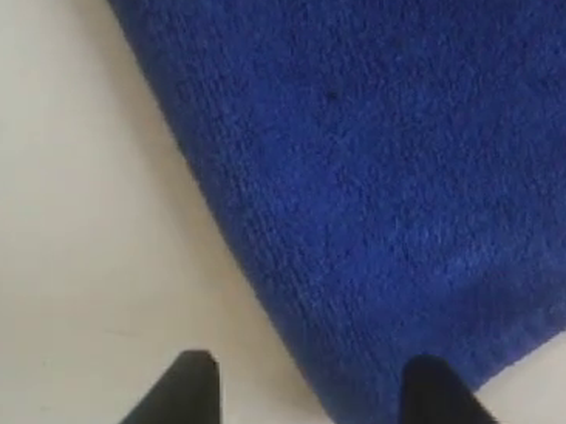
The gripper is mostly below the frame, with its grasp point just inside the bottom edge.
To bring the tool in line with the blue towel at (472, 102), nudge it right.
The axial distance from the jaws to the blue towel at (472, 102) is 5 centimetres.
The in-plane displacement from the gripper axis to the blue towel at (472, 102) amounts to 3 centimetres to the right and 4 centimetres up.
